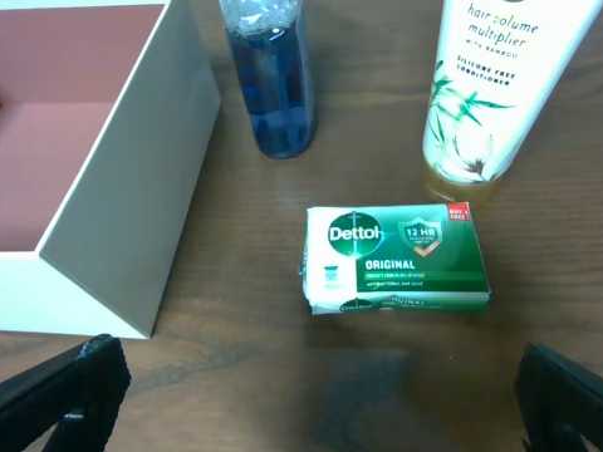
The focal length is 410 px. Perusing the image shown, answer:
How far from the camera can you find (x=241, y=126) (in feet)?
0.987

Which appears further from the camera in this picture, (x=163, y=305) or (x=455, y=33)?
(x=163, y=305)

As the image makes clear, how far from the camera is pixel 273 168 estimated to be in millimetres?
274

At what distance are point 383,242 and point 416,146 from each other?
10.3 centimetres

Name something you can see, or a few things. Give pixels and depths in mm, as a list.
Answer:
- tube [501, 87]: 165 mm
- soap [395, 261]: 192 mm

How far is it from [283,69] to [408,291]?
136 millimetres

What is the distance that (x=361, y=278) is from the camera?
0.626 feet

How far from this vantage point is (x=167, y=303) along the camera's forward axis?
228 millimetres

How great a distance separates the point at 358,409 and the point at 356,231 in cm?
8.4

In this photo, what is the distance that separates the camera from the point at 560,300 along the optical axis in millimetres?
203

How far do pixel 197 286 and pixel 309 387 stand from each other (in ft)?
0.276

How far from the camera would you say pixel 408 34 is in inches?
13.44

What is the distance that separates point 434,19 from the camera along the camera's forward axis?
351 millimetres

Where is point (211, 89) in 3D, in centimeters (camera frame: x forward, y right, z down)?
(29.6, -6.5, -9.8)

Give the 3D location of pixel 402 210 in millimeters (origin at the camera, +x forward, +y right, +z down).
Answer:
(208, 52, -8)

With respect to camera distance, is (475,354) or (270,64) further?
(270,64)

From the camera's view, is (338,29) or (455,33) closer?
(455,33)

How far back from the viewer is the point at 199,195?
0.268m
